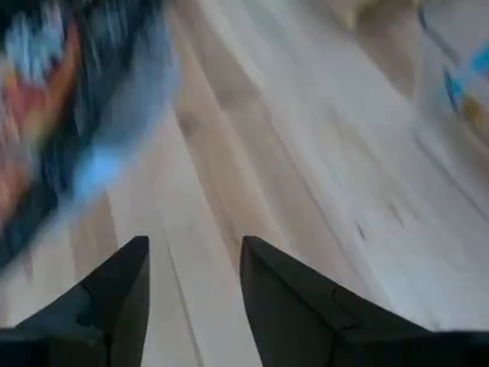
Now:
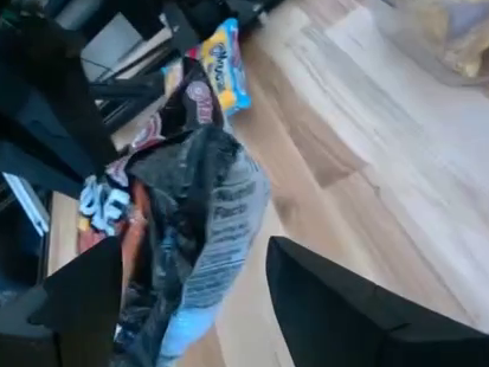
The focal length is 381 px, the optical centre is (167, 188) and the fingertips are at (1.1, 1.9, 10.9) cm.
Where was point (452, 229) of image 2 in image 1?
[322, 151]
